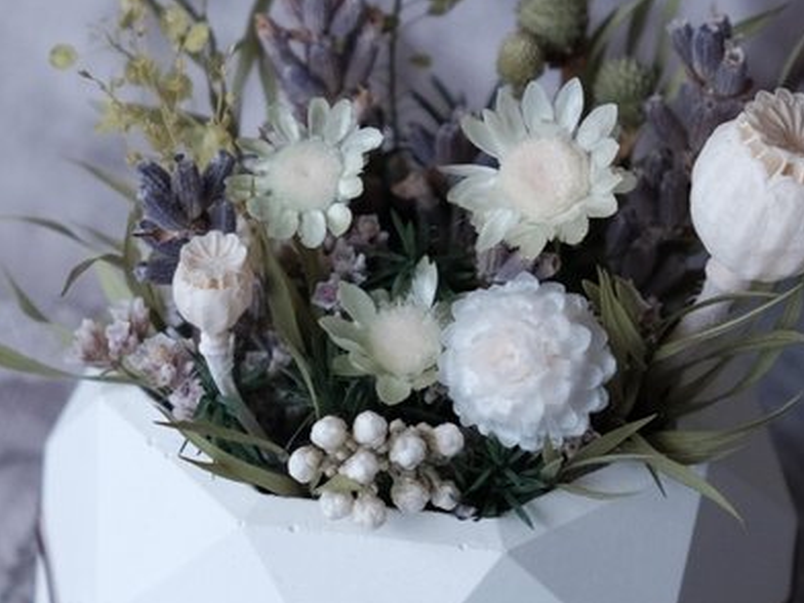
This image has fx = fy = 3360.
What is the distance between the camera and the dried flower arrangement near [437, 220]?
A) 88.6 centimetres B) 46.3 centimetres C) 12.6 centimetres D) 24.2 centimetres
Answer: B)
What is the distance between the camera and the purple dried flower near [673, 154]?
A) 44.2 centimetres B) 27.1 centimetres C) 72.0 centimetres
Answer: A)
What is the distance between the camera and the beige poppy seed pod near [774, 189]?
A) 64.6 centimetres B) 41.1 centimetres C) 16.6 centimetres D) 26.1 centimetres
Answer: B)
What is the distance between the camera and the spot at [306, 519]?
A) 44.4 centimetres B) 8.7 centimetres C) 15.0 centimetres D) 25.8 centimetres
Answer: A)
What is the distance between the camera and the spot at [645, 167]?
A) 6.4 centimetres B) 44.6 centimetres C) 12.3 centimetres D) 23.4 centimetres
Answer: B)
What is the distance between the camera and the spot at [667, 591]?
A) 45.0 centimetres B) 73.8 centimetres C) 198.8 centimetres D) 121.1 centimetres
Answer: A)
